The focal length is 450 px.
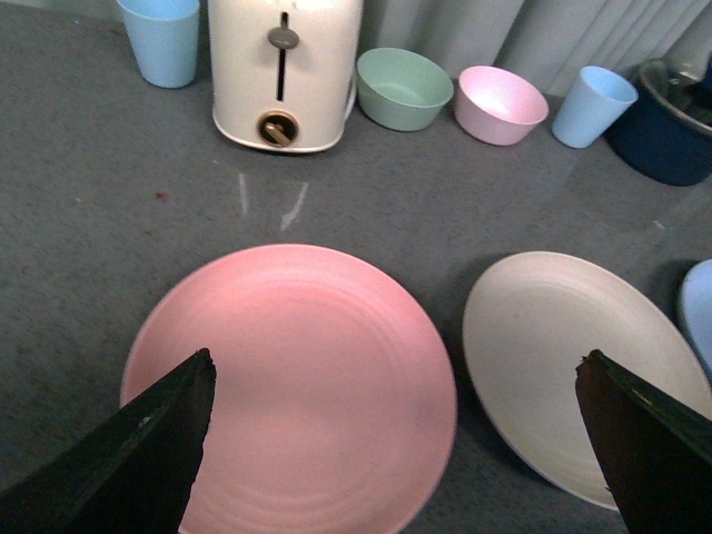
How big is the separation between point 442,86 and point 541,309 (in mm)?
306

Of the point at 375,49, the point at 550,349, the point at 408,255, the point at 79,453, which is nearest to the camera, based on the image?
the point at 79,453

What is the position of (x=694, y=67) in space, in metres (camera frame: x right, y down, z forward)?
(0.468, -0.285, 0.609)

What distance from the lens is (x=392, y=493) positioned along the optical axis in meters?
0.278

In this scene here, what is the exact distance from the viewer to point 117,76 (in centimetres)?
49.0

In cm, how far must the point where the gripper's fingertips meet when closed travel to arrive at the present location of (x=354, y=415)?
22.8

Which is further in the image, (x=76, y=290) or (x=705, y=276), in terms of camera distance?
(x=705, y=276)

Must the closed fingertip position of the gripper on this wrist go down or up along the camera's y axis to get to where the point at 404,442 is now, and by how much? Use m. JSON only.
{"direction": "down", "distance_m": 0.095}

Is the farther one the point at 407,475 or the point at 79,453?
the point at 407,475

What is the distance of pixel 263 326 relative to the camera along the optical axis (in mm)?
346

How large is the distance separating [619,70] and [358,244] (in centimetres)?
51.0

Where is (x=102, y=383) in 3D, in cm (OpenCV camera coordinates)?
(-17.1, 7.4, 29.7)

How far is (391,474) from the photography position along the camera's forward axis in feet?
0.948

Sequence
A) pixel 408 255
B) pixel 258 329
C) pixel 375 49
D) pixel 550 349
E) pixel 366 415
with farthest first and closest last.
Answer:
pixel 375 49 → pixel 408 255 → pixel 550 349 → pixel 258 329 → pixel 366 415

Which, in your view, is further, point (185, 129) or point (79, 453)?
point (185, 129)

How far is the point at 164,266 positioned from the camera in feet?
1.181

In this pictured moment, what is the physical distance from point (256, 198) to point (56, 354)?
8.21 inches

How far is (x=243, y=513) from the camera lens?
263 millimetres

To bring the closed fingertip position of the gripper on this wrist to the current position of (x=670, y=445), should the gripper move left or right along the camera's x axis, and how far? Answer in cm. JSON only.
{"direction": "right", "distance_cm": 4.4}

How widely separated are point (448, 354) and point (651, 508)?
0.289 meters

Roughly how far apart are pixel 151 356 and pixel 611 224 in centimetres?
49.6

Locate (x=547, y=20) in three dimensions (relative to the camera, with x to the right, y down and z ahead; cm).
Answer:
(25.0, -32.9, 57.1)

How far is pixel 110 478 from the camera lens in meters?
0.063

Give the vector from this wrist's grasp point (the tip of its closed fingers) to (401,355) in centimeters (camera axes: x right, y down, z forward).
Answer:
(2.7, 4.3, 24.6)

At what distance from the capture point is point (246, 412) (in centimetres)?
30.4

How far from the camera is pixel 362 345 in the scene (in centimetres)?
35.2

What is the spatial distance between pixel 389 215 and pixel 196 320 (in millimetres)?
214
